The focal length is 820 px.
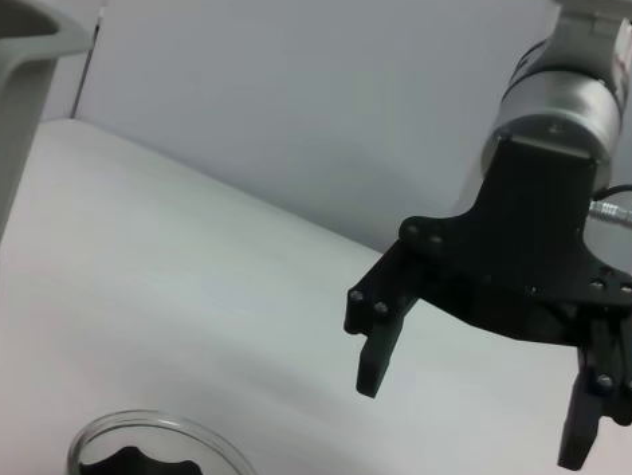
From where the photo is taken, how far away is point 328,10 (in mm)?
750

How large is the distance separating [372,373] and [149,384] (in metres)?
0.14

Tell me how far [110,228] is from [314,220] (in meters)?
0.26

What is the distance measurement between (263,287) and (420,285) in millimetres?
259

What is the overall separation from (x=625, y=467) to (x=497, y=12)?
0.40 metres

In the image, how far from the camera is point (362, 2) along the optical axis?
0.74 meters

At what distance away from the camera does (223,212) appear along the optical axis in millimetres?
721

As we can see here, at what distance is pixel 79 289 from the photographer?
0.50 metres

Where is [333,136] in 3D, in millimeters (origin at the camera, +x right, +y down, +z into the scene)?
(17, -97, 784)

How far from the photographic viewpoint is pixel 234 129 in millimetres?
793

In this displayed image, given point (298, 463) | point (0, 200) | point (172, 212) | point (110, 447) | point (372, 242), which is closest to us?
point (0, 200)

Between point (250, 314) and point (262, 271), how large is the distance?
0.263ft

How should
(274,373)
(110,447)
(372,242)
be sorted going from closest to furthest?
(110,447)
(274,373)
(372,242)

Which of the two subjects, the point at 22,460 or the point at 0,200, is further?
the point at 22,460

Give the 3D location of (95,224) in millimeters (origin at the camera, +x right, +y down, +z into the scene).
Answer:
(-161, -9, 593)

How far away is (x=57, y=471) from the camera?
34.7cm

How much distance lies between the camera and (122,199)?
657 millimetres

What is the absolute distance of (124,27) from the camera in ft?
2.55

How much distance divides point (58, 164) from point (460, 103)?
1.196 ft

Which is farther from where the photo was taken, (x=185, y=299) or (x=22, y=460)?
(x=185, y=299)

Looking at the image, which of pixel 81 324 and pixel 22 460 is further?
pixel 81 324

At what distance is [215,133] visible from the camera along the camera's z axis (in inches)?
31.36

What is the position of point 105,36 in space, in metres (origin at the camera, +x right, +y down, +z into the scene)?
(-0.203, -0.194, 0.782)
